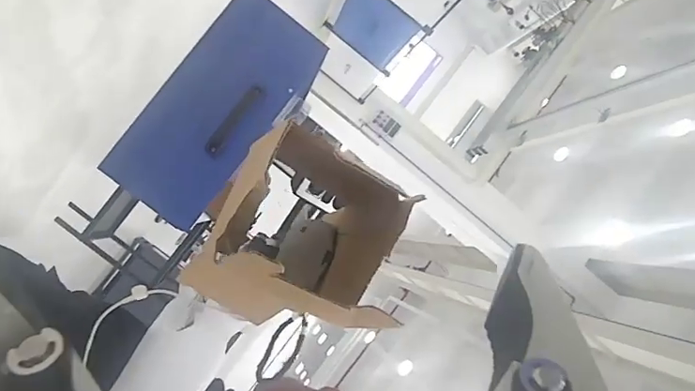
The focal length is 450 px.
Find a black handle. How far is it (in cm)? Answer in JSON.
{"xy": [253, 94], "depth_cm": 73.4}
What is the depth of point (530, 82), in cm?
608.2
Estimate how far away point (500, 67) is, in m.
6.561
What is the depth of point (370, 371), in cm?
725.3
